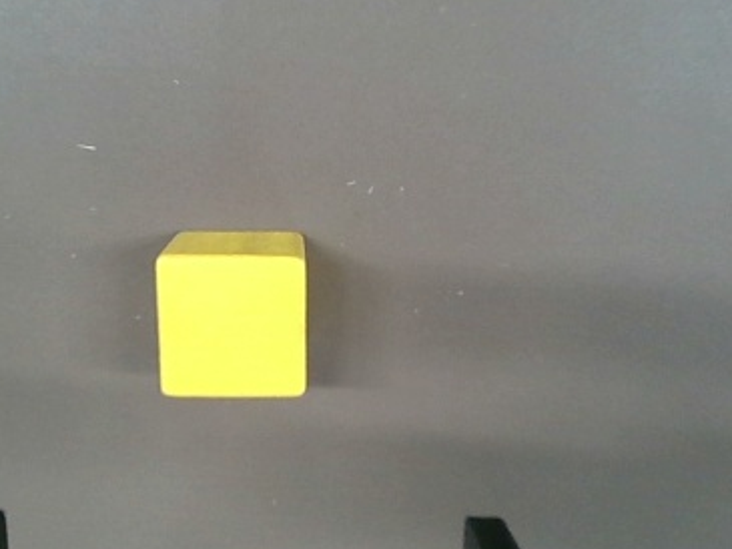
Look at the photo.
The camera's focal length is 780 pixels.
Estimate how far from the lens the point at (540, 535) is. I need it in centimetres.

33

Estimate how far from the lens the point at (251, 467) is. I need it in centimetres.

32

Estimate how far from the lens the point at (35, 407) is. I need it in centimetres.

31

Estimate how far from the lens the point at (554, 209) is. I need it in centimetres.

30

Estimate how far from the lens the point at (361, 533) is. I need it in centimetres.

33

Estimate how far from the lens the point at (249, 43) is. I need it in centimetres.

28

